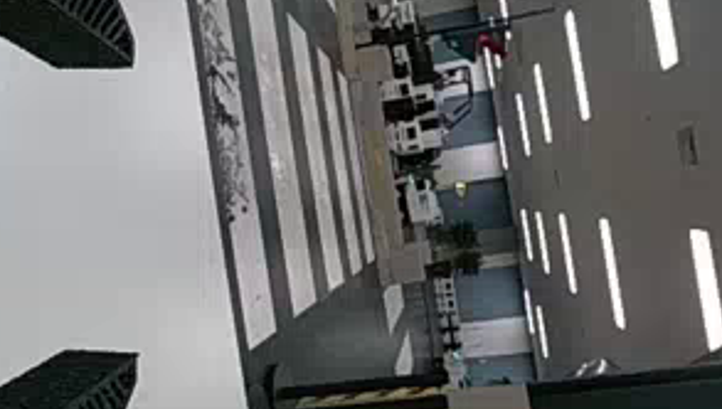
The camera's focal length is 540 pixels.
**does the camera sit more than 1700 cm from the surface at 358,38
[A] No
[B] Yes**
A

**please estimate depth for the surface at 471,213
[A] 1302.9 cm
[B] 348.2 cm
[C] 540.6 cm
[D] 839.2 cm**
A

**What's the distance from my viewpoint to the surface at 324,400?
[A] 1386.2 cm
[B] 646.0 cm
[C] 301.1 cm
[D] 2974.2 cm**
C

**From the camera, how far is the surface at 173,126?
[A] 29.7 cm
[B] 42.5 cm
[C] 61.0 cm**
C

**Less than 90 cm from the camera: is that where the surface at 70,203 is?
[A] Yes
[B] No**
A

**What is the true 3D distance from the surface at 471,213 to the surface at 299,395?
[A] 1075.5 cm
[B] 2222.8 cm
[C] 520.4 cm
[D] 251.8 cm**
A

